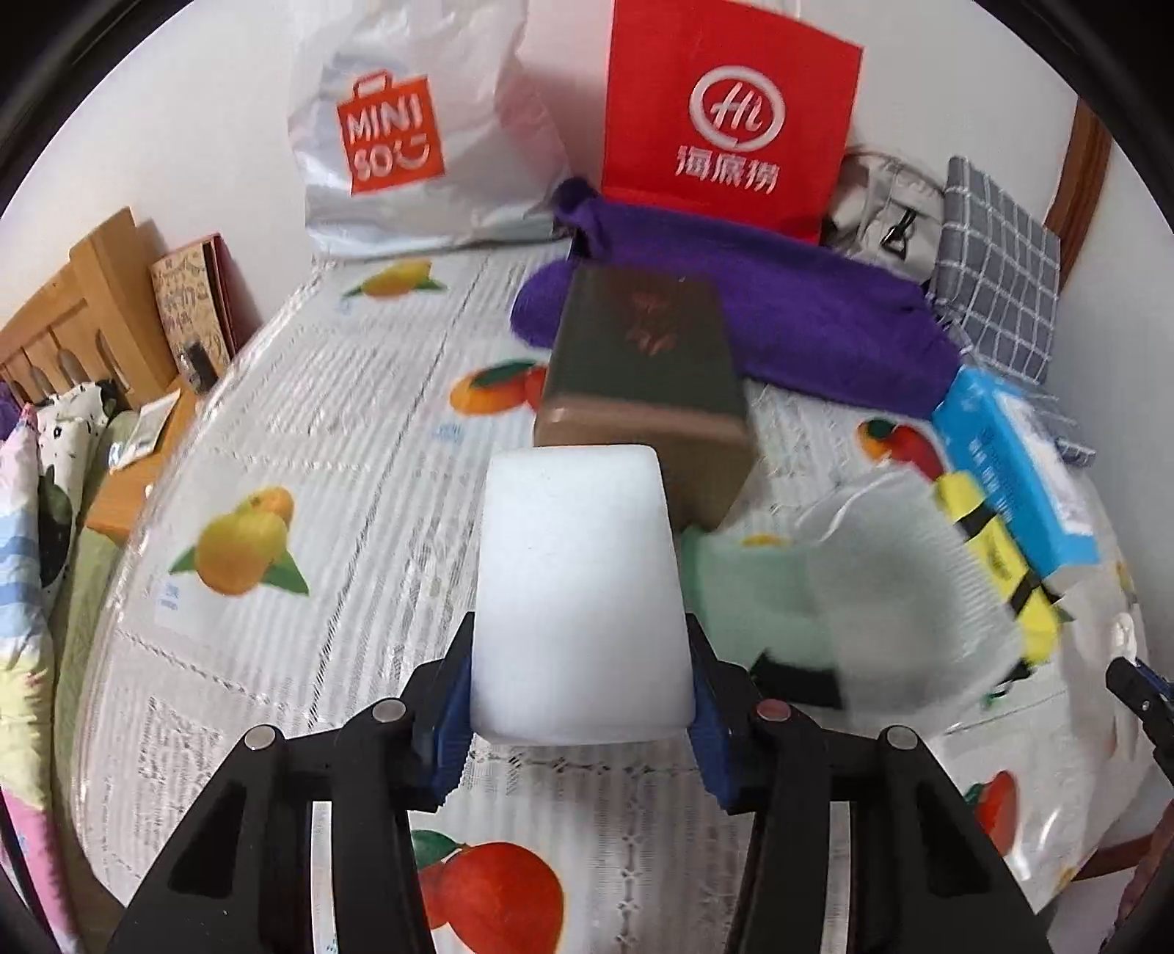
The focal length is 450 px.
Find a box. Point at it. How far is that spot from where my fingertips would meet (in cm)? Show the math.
Where the fingertips would meet: pixel (578, 627), depth ~ 13.1 cm
Box: pixel (645, 382), depth ~ 15.8 cm
Forward = object depth - fingertip depth = 15.8 - 13.1 = 2.7 cm
Right of the fingertips ~ 2.4 cm
Down from the fingertips ~ -8.1 cm
Distance = sqrt(forward**2 + right**2 + down**2) = sqrt(2.7**2 + 2.4**2 + (-8.1)**2) = 8.9 cm
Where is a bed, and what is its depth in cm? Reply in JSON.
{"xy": [307, 410], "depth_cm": 22.8}
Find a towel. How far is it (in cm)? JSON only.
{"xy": [770, 308], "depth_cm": 31.5}
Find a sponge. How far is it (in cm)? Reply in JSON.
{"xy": [579, 595], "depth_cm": 10.3}
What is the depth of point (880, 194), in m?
0.302
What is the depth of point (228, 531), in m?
0.178
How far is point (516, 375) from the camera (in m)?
0.248
